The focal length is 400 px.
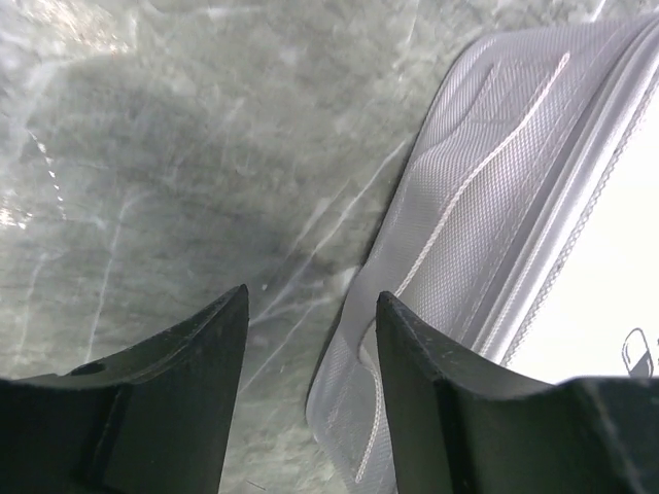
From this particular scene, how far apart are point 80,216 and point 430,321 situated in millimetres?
137

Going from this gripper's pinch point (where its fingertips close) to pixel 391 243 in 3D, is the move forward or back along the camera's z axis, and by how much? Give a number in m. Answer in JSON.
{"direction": "forward", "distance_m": 0.041}

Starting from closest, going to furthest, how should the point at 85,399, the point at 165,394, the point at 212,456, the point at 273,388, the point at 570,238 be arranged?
the point at 85,399, the point at 165,394, the point at 212,456, the point at 570,238, the point at 273,388

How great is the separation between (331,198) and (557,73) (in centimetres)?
10.4

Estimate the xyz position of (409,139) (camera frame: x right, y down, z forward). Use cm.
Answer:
(4.1, -5.6, 20.3)

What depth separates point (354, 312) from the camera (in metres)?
0.200

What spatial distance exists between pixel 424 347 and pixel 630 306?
12.8 centimetres

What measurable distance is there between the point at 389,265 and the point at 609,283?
0.086 m

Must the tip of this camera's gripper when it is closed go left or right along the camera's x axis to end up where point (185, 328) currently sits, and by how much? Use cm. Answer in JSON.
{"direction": "left", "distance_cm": 3.0}

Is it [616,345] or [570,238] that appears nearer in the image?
[570,238]

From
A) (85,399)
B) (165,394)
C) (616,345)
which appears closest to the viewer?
(85,399)

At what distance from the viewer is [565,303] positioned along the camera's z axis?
0.140 metres

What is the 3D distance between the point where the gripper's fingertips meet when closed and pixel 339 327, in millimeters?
66

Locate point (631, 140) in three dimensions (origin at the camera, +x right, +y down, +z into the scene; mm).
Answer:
(96, -35, 126)

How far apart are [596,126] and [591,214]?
2.9 centimetres

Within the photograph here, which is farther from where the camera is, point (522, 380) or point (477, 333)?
point (477, 333)

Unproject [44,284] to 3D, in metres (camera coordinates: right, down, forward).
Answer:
(-0.104, 0.013, 0.146)

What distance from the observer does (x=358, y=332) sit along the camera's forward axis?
0.629 feet

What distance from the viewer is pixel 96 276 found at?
0.154m

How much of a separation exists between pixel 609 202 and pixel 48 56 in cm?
18.6

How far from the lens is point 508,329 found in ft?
0.437

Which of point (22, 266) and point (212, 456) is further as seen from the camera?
point (22, 266)

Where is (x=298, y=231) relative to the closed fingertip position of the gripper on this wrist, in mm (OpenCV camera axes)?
(-8, -26, 40)

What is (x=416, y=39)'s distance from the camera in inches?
7.32

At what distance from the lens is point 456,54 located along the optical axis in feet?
0.654

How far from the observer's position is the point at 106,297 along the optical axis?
158 millimetres

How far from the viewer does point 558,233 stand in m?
0.128
